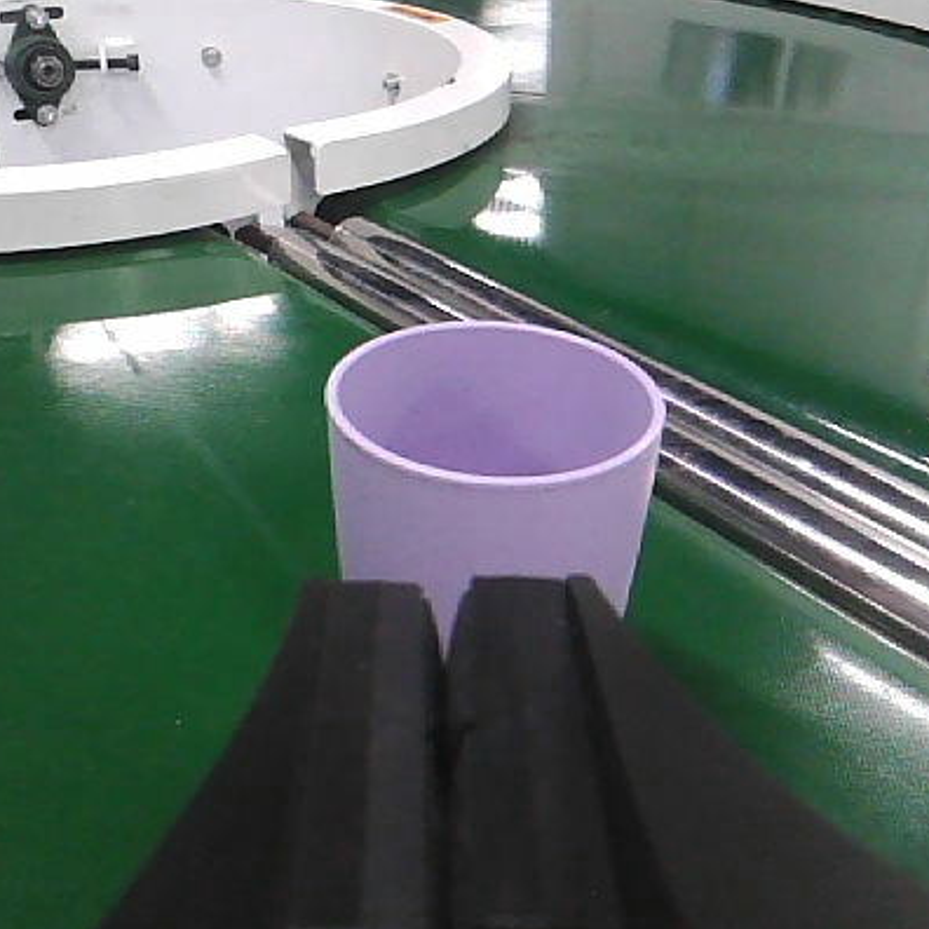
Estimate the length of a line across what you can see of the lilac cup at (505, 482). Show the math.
True span ≈ 7.1 cm
Edges: (334, 495), (654, 471)
Apparent span = √((654 - 334)² + (495 - 471)²) = 321 px
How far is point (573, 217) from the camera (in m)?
0.672
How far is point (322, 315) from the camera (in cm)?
54.3
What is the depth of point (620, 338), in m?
0.532
